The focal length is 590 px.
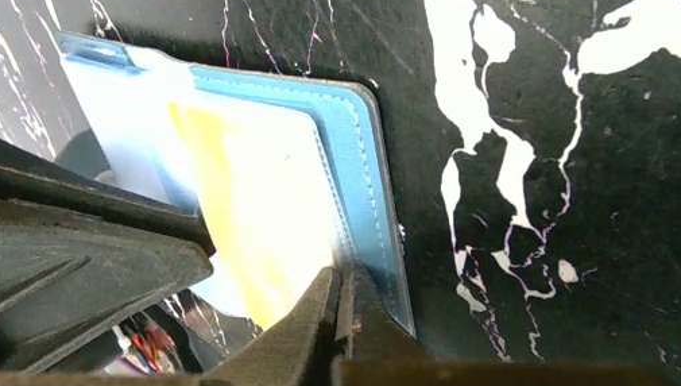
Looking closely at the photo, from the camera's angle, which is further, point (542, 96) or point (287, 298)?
point (287, 298)

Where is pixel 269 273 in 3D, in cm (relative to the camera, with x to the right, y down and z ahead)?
(-2.1, 2.4, 17.6)

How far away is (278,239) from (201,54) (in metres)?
0.055

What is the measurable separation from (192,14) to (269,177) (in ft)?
0.156

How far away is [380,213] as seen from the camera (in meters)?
0.131

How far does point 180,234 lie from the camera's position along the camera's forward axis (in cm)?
19.2

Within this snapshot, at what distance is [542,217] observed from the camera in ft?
0.329

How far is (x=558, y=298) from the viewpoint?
106 mm

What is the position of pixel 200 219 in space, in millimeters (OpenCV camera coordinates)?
(-45, 9, 193)

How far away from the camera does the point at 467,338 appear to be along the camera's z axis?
0.437ft

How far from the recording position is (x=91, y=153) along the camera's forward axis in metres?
0.257

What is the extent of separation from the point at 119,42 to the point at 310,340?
0.480 feet

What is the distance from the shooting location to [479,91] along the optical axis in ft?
0.320

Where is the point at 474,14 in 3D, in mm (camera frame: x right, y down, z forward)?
(21, -28, 92)

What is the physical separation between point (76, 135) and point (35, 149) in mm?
106

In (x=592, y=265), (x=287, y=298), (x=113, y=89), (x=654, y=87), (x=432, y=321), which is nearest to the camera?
(x=654, y=87)

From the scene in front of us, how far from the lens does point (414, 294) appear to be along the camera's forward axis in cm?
14.1

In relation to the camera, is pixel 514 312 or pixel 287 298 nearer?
pixel 514 312

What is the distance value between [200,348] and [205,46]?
0.231 meters

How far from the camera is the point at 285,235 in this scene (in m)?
0.159

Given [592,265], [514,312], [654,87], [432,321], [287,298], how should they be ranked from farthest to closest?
[287,298]
[432,321]
[514,312]
[592,265]
[654,87]

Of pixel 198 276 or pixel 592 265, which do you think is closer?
pixel 592 265

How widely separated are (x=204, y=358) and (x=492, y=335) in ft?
0.840
